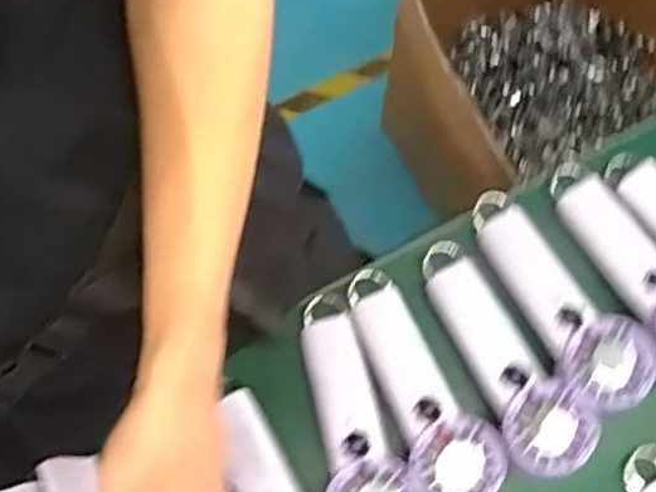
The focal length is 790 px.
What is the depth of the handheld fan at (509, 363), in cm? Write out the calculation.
Edges: (424, 258), (585, 463)
Physical size ≈ 19.9 cm
Size in the image = √((585 - 424)² + (463 - 258)²) = 261 px
Depth = focal length × physical size / size in the image = 790 × 19.9 / 261 = 60.2 cm
